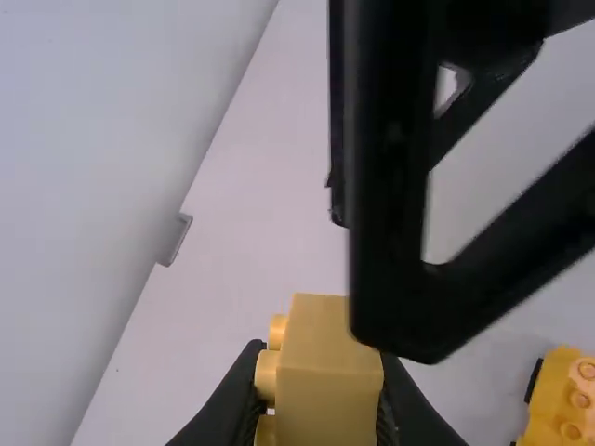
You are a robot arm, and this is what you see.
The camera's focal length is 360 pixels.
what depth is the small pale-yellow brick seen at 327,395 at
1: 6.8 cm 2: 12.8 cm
1
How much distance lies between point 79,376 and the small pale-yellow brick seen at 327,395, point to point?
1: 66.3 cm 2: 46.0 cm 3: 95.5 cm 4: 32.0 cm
2
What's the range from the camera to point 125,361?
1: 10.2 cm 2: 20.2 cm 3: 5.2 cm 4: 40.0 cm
4
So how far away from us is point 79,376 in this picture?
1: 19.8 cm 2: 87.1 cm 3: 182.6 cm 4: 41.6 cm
4
